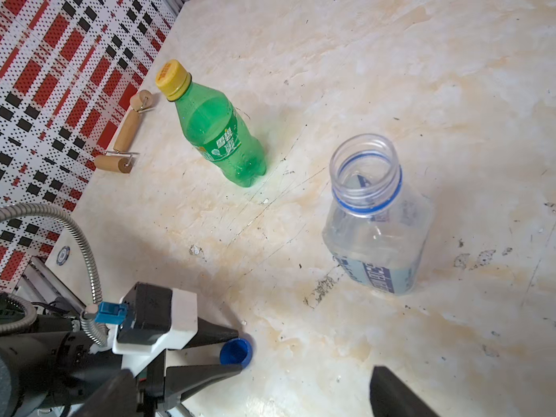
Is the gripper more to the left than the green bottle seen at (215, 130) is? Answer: no
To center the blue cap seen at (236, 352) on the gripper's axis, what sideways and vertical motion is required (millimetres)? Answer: left: 20 millimetres / down: 145 millimetres
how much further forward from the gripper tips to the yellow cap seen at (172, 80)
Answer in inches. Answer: about 8.5 inches
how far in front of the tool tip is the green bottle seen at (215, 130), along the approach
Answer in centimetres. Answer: about 23.7 centimetres
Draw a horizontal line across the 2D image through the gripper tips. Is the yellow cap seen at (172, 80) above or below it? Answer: above
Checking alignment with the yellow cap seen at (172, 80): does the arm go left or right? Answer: left
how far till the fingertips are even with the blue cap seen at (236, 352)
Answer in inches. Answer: about 5.6 inches
